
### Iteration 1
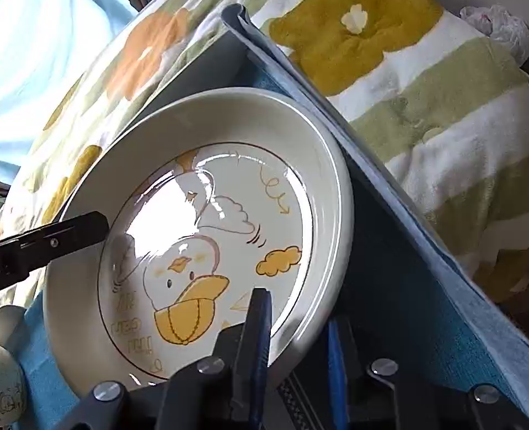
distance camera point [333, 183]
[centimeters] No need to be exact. about 12 cm

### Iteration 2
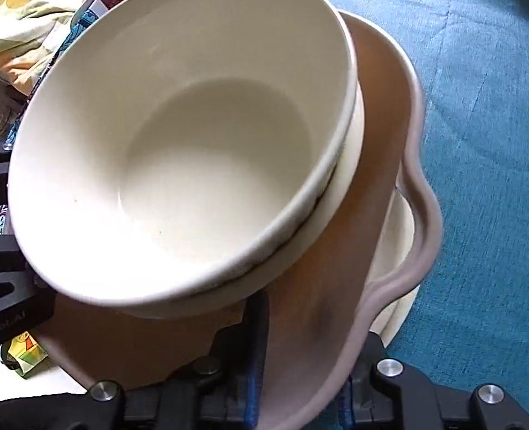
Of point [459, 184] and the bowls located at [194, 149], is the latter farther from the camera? nope
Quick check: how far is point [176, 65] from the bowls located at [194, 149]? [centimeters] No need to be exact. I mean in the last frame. about 4 cm
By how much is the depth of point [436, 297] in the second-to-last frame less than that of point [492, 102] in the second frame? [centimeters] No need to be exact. 6 cm
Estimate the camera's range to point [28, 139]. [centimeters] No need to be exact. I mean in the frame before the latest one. about 122 cm
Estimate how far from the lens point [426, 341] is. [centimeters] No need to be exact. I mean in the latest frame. about 15 cm
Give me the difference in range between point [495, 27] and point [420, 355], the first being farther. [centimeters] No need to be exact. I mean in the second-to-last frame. about 25 cm
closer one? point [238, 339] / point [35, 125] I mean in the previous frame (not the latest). point [238, 339]
